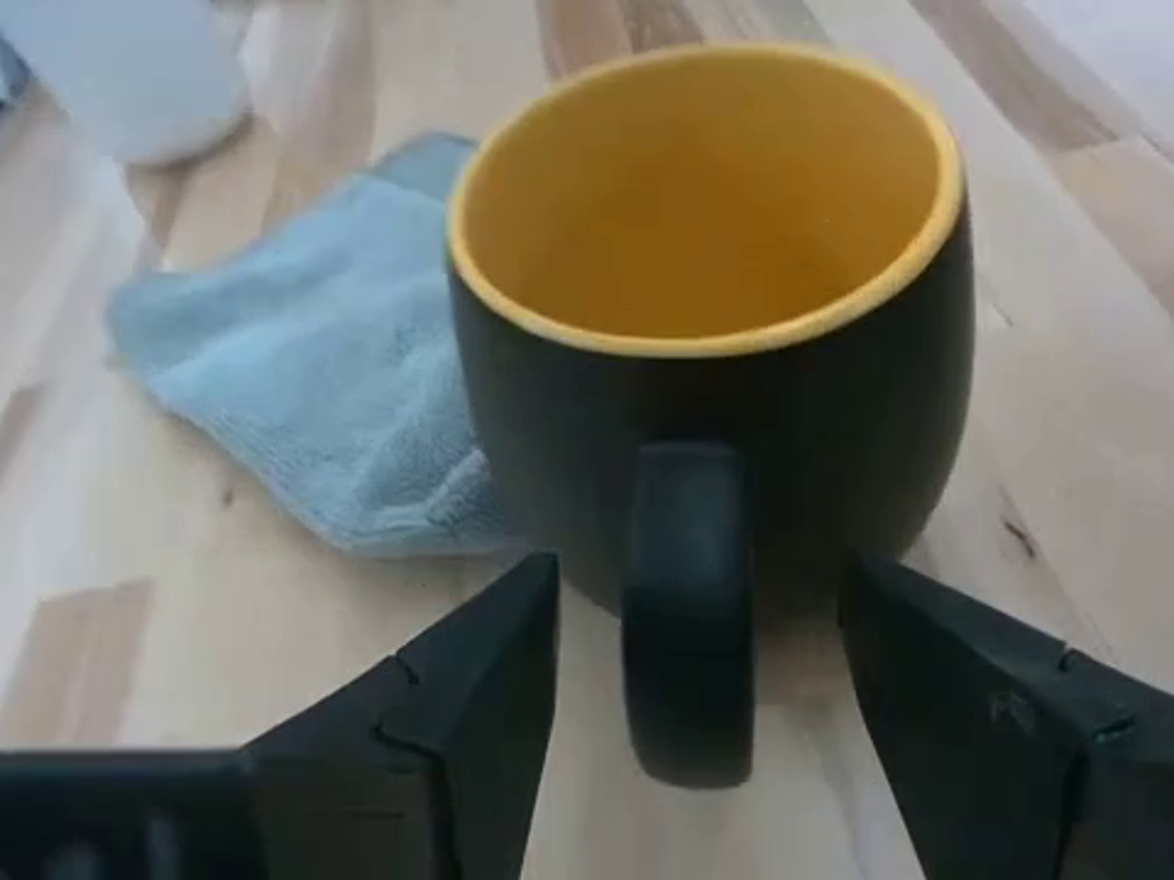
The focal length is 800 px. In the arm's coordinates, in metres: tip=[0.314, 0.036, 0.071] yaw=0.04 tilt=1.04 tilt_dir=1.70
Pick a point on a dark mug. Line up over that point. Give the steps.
Dark mug: pixel (720, 367)
Where the gripper would land: (701, 582)
Gap right in the picture ≈ 0.005 m
Gap up in the picture ≈ 0.024 m
Picture right, in the arm's axes = (cos(yaw), sin(yaw)) = (cos(0.04), sin(0.04)) = (0.999, 0.040)
Picture up, in the arm's axes = (-sin(yaw), cos(yaw)) = (-0.040, 0.999)
Move = gap right * picture right + gap up * picture up = 0.005 * (0.999, 0.040) + 0.024 * (-0.040, 0.999) = (0.004, 0.024) m
Target = tip + move = (0.314, 0.036) + (0.004, 0.024) = (0.318, 0.060) m
Length of the move = sqrt(0.004^2 + 0.024^2) = 0.024 m
Lined up already (within 0.02 m)? 0.024 >= 0.02, so no
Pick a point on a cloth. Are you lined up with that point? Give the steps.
Cloth: pixel (316, 367)
Where the gripper would land: (701, 582)
Gap right in the picture ≈ -0.117 m
Gap up in the picture ≈ 0.119 m
Picture right, in the arm's axes = (cos(yaw), sin(yaw)) = (cos(0.04), sin(0.04)) = (0.999, 0.040)
Picture up, in the arm's axes = (-sin(yaw), cos(yaw)) = (-0.040, 0.999)
Move = gap right * picture right + gap up * picture up = -0.117 * (0.999, 0.040) + 0.119 * (-0.040, 0.999) = (-0.122, 0.114) m
Target = tip + move = (0.314, 0.036) + (-0.122, 0.114) = (0.192, 0.150) m
Length of the move = sqrt((-0.122)^2 + 0.114^2) = 0.167 m
Lined up (within 0.02 m)? 0.167 >= 0.02, so no
